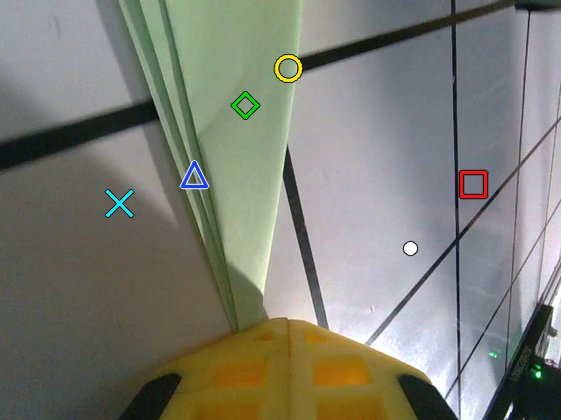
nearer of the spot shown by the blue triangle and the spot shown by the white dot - The spot shown by the blue triangle
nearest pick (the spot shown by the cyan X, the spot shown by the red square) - The spot shown by the cyan X
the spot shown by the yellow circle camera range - 3.2 in
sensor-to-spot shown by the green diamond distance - 2.9 in
